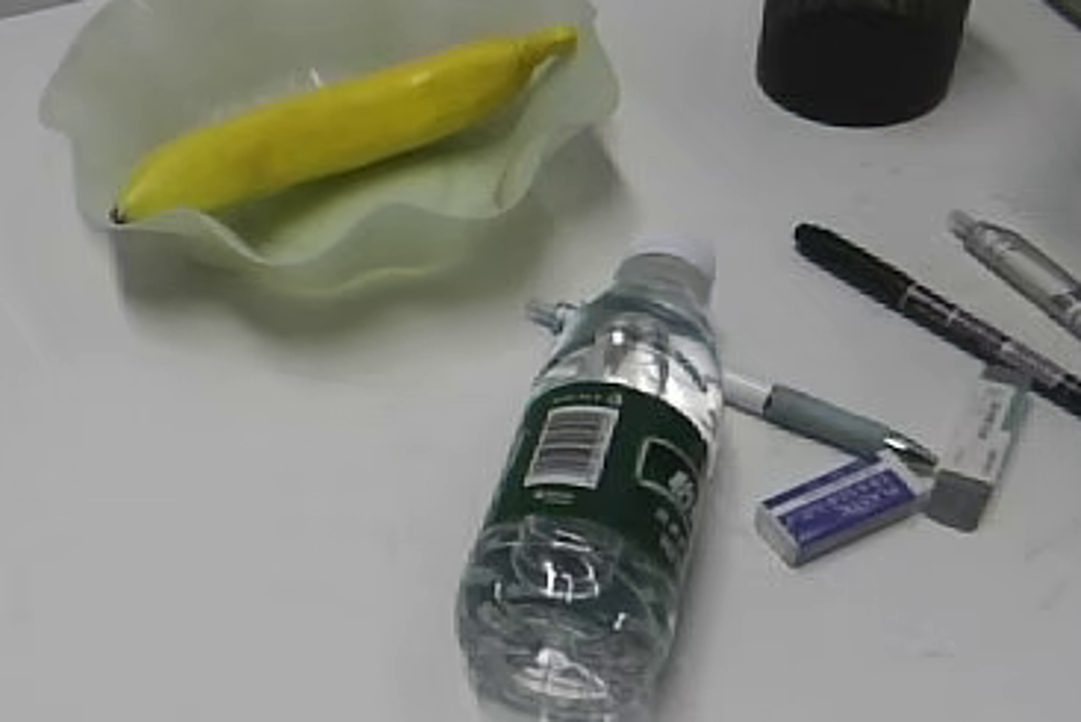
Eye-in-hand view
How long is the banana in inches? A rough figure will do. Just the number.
7

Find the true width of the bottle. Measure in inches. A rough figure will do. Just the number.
2

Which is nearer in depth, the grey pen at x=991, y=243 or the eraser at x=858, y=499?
eraser

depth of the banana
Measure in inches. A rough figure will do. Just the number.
22

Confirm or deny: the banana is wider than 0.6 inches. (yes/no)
Yes.

